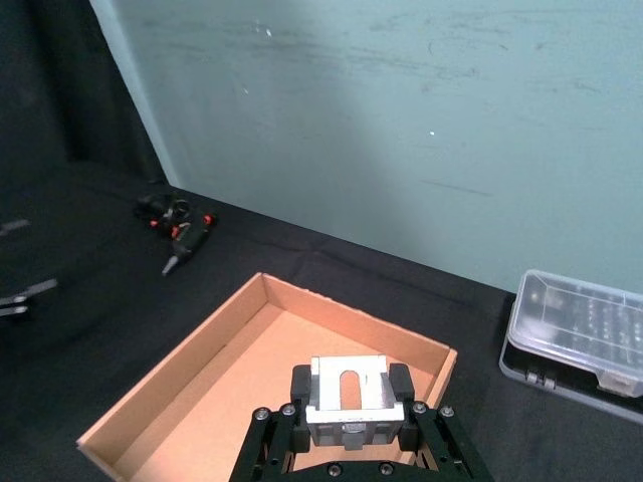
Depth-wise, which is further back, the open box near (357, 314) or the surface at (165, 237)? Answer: the surface at (165, 237)
